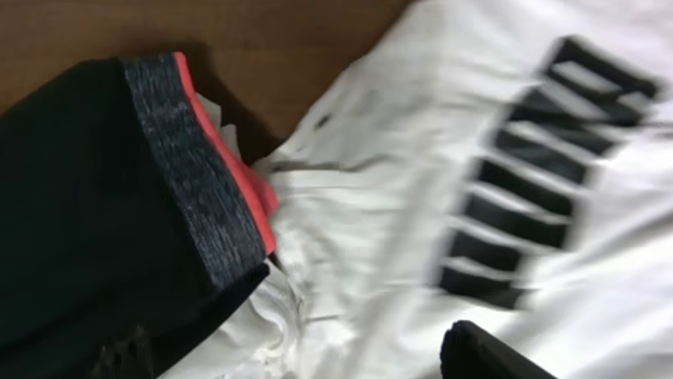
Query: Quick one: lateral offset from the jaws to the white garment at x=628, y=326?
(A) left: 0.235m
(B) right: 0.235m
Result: (B)
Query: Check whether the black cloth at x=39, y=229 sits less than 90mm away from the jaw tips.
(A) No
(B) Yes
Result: (A)
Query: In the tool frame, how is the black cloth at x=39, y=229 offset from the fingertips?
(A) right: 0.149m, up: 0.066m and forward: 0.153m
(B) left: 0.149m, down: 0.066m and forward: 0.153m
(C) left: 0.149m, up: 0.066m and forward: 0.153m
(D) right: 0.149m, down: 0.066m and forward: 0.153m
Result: (B)
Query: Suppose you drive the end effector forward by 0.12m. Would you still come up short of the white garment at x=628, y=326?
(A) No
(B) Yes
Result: (B)
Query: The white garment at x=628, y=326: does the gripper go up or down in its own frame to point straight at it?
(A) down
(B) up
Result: (A)
